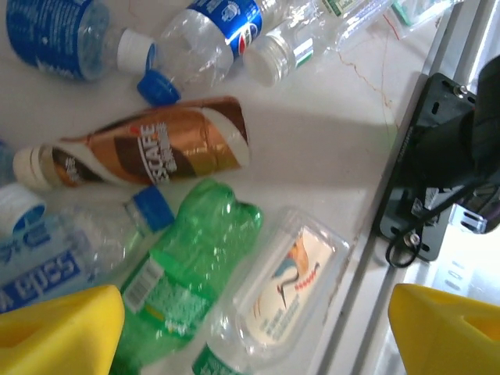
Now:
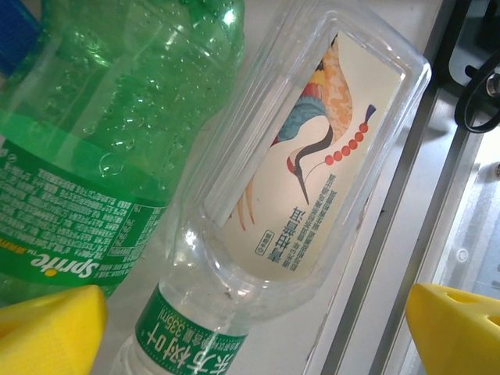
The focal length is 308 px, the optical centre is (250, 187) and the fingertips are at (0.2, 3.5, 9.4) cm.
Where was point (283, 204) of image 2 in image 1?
[274, 307]
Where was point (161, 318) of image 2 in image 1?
[208, 360]
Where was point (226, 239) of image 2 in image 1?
[247, 322]
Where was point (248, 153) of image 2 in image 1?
[258, 282]
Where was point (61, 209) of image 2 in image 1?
[180, 300]
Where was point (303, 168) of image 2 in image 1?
[284, 291]
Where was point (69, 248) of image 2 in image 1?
[179, 318]
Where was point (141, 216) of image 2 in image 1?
[207, 306]
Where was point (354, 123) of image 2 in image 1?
[309, 271]
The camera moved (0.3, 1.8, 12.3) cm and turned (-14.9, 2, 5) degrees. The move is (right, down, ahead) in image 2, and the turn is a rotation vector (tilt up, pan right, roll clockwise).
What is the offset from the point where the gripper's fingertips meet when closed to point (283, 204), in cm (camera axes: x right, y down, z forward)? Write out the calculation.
Same point in image 1: (274, 307)
Lens distortion: small
With the camera's turn undone = (274, 307) rotated by (14.9, -2, -5) degrees = (268, 220)
Shift in y = 220 - 204 = 16 px
Pixels from centre = 220 - 187 = 33 px
Depth = (focal length · move down - pixels from centre · move ahead) / shift = (308 · 1.8 - 33 · 12.3) / 16 = (554.4 - 405.9) / 16 = 148.5 / 16 = 9.3 cm
Right of the camera = (x - centre x) · depth / focal length = (283 - 250) · 9.3 / 308 = 1.0 cm
Down from the camera = (y - centre y) · depth / focal length = (204 - 187) · 9.3 / 308 = 0.5 cm
From the fingertips = (right, down, depth) - fingertips = (1.0, 0.5, 9.3) - (0.2, 3.5, 9.4) = (0.8, -3.0, -0.1) cm
If I closed now, would that point be between the fingertips? no
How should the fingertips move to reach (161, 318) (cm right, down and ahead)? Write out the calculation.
Same point in image 1: (208, 360)
Lens distortion: small
With the camera's turn undone = (208, 360) rotated by (14.9, -2, -5) degrees = (212, 270)
Shift in x = 212 - 161 = 51 px
Pixels from centre = 212 - 250 = -38 px
Depth = (focal length · move right - pixels from centre · move ahead) / shift = (308 · 0.3 - (-38) · 12.3) / 51 = (92.4 - (-467.4)) / 51 = 559.8 / 51 = 11.0 cm
Right of the camera = (x - centre x) · depth / focal length = (161 - 250) · 11.0 / 308 = -3.2 cm
Down from the camera = (y - centre y) · depth / focal length = (318 - 187) · 11.0 / 308 = 4.7 cm
From the fingertips = (right, down, depth) - fingertips = (-3.2, 4.7, 11.0) - (0.2, 3.5, 9.4) = (-3.4, 1.2, 1.6) cm
If I closed now, would that point be between the fingertips? maybe
